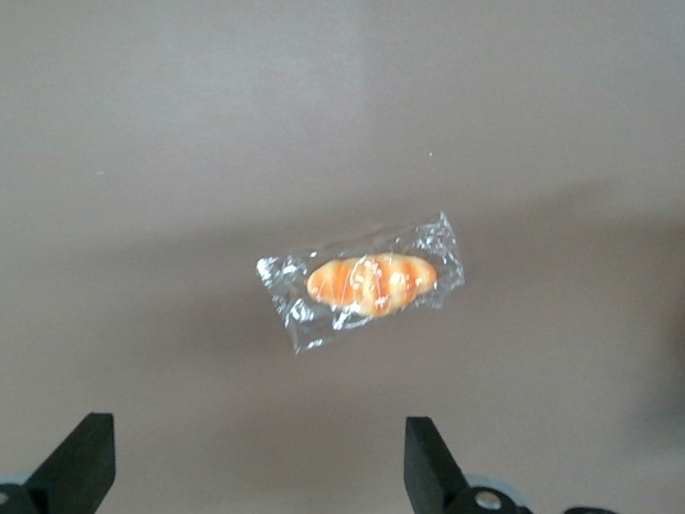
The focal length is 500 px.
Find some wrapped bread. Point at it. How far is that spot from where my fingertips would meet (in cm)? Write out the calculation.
Where the fingertips would meet: pixel (255, 398), depth ≈ 16.3 cm
Wrapped bread: pixel (372, 283), depth ≈ 51.2 cm
Ahead = object depth − fingertip depth = 51.2 − 16.3 = 34.9 cm
Right of the fingertips ≈ 9.5 cm
Down from the fingertips ≈ -0.7 cm
Distance = √(ahead² + right² + down²) = √(34.9² + 9.5² + (-0.7)²) = 36.2 cm
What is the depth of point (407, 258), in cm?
52.2
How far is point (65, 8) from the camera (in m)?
0.470
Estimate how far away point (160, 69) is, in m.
0.486
